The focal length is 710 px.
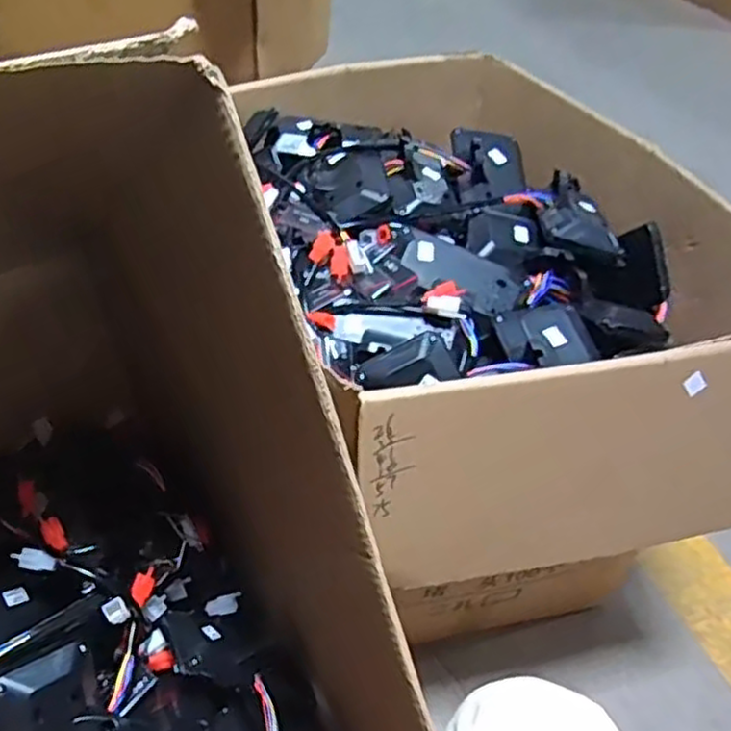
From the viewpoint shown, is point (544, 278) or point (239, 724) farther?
point (544, 278)

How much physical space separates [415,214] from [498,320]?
6.97 inches

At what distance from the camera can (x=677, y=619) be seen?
104.9 centimetres

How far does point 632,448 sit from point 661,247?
0.294m

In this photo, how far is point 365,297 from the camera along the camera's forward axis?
78.4 cm

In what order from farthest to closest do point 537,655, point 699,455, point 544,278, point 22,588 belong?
point 537,655 → point 544,278 → point 699,455 → point 22,588

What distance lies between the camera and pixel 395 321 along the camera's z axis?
77.2 cm

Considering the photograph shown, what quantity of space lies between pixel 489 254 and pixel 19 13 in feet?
2.834

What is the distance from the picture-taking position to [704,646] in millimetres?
1025

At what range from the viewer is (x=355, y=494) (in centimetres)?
39.4

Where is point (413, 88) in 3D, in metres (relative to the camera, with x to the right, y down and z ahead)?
(0.055, -0.404, 1.134)

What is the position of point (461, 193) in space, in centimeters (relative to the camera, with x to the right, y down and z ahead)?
(10.5, -20.4, 93.9)

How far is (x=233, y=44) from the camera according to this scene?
1.118 metres

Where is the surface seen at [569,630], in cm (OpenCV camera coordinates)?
(27.3, 37.4, 103.3)

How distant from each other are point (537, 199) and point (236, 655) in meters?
0.625

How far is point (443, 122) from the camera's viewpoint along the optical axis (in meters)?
1.169

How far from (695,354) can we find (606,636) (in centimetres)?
53.7

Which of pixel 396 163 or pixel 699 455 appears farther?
pixel 396 163

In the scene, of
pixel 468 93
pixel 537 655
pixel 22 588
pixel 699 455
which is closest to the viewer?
pixel 22 588

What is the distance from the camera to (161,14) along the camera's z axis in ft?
3.669

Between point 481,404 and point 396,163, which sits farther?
point 396,163

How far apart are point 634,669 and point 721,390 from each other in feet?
1.601

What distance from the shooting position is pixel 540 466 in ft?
2.250
